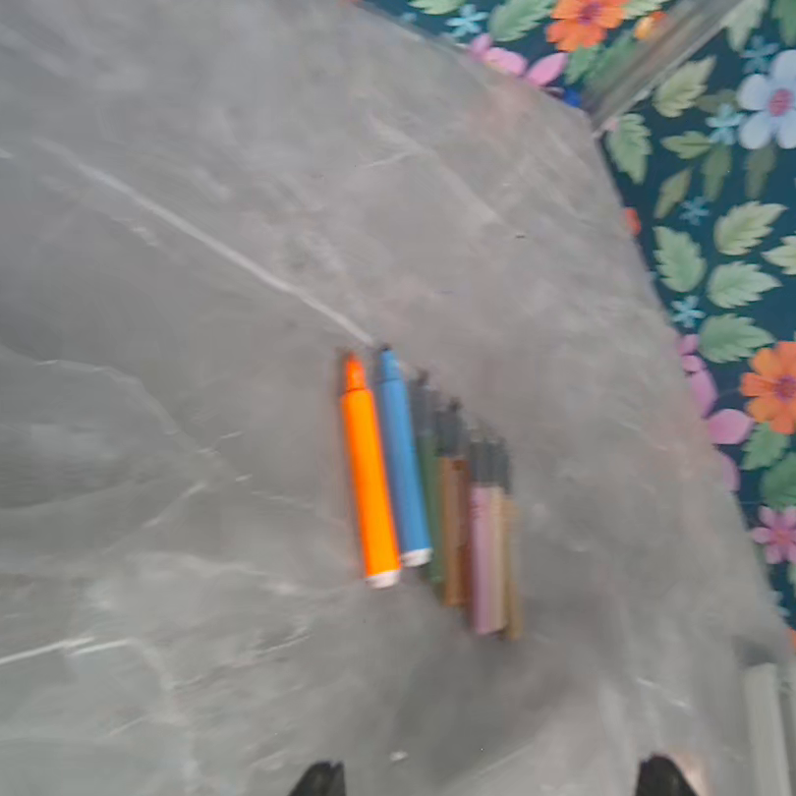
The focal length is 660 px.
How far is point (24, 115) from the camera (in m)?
0.30
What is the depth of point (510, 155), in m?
0.59
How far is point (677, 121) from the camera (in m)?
0.74
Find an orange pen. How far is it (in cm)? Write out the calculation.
Location: (369, 480)
Endpoints: (348, 353), (386, 585)
Apparent span = sqrt((386 - 348)^2 + (585 - 353)^2) = 235 px
Actual span: about 12.1 cm
Distance = focal length * actual span / apparent span = 660 * 12.1 / 235 = 34.0 cm
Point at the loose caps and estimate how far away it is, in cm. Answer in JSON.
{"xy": [400, 758], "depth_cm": 31.4}
